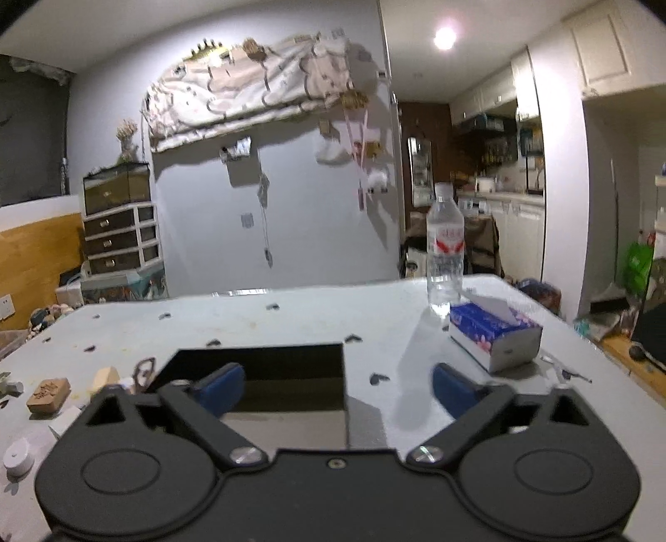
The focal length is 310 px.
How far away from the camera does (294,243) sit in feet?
4.393

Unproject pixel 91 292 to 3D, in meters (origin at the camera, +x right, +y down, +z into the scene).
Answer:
(-1.121, 0.013, 1.072)

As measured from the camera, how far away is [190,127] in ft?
3.682

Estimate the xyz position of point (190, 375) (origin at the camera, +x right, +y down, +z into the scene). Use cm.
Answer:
(-17.4, 10.0, 32.4)

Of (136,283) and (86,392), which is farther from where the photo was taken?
(136,283)

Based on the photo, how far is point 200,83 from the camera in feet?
3.531

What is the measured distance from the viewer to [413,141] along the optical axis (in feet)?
10.596

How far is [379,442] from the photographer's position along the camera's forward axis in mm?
268

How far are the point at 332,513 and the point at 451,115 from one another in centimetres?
376.1

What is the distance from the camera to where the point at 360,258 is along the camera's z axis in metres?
1.358

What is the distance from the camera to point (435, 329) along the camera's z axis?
478 millimetres

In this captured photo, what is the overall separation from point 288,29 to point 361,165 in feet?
2.491

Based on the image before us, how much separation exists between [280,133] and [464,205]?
232.9cm

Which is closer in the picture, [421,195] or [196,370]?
[196,370]

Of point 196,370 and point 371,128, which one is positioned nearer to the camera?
point 196,370

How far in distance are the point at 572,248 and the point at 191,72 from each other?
2195mm

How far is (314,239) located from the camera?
4.376ft

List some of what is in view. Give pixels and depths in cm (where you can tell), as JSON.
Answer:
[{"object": "puck", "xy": [19, 457]}, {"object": "blue tissue box", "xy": [495, 334], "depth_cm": 33.4}, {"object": "black box", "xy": [267, 363], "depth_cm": 31.8}, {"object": "water bottle", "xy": [444, 250]}, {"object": "carved block", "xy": [48, 394]}]
